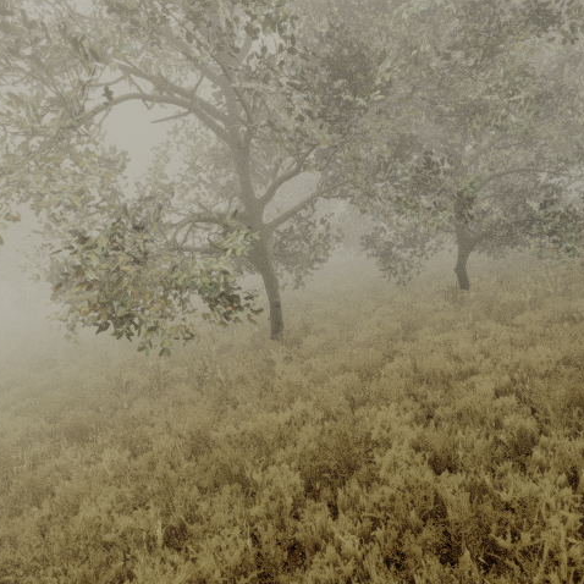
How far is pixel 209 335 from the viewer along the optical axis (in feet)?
40.2

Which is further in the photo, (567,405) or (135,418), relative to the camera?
(135,418)

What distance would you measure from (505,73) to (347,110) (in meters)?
3.35

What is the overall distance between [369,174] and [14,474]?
9.96m

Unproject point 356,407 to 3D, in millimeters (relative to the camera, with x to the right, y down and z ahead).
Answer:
(1027, 1814, 6174)

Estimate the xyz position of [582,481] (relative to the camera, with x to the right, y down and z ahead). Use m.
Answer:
(2.62, 1.71, 3.42)

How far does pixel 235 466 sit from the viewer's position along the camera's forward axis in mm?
4622

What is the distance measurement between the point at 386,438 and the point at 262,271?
6822 millimetres

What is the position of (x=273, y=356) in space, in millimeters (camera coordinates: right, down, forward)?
(-397, 1410, 8747)

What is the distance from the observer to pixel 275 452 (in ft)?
16.4

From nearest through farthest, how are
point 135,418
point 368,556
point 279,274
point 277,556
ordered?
point 368,556 < point 277,556 < point 135,418 < point 279,274

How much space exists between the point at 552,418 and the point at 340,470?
255 cm

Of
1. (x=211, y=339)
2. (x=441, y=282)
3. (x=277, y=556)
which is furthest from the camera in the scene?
(x=441, y=282)

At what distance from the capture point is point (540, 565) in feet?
8.22

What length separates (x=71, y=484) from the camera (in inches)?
195

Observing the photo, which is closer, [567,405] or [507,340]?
[567,405]

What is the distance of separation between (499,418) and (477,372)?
199 cm

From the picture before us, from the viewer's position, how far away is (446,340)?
25.9 ft

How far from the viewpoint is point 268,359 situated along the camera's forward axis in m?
9.51

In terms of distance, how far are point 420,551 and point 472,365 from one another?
4226 mm

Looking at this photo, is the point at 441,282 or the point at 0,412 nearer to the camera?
the point at 0,412

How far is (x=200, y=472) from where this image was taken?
5.23m

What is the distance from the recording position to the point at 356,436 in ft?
15.3
